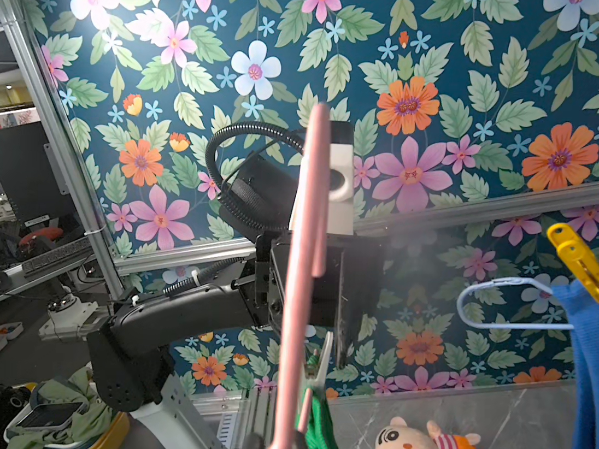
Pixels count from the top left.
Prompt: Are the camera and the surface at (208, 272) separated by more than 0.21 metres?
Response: yep

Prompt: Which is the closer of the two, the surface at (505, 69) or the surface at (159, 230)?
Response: the surface at (505, 69)

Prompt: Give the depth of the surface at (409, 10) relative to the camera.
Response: 0.61 metres

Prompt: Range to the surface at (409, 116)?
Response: 0.67 metres

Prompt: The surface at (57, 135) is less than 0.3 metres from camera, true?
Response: nope

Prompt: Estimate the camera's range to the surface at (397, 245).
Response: 0.76 metres

